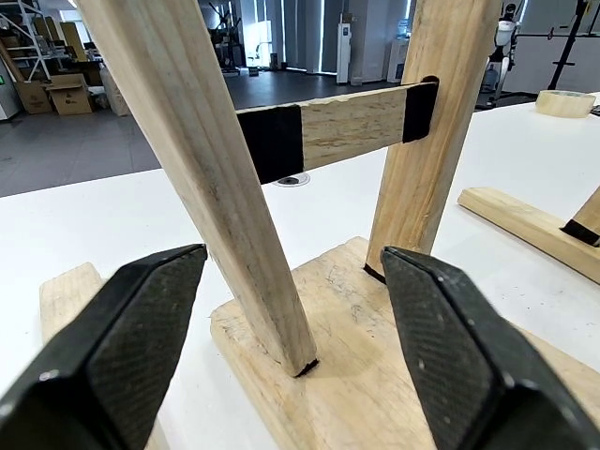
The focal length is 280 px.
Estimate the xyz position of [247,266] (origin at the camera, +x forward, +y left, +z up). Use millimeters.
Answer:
(102, 19, -10)

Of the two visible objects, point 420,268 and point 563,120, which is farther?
point 563,120

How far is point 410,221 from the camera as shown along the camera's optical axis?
0.171 metres

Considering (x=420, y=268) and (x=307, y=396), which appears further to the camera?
(x=307, y=396)

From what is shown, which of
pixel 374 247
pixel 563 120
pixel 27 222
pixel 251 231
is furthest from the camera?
pixel 563 120

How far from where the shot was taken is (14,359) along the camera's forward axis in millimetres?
178

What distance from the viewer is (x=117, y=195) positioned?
368 millimetres

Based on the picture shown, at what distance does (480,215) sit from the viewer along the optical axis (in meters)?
0.312

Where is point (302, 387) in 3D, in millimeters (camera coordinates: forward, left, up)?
(136, -1, -71)

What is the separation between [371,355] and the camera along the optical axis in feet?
0.493

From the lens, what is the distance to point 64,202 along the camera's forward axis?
351 millimetres

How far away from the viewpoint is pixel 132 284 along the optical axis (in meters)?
0.065

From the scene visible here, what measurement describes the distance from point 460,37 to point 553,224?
0.228 m

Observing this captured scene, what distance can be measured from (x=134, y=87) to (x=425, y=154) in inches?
5.37

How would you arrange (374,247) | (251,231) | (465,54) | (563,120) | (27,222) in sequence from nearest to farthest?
(251,231), (465,54), (374,247), (27,222), (563,120)

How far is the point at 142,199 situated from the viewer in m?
0.358

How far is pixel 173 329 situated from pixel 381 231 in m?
0.143

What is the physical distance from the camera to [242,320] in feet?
0.557

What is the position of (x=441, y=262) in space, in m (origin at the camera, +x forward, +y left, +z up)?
(0.075, -0.037, -0.006)

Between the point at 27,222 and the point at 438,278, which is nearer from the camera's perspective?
the point at 438,278

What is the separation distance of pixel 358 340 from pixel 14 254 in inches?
12.81

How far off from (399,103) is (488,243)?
0.694 ft

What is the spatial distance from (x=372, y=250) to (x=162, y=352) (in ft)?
0.500
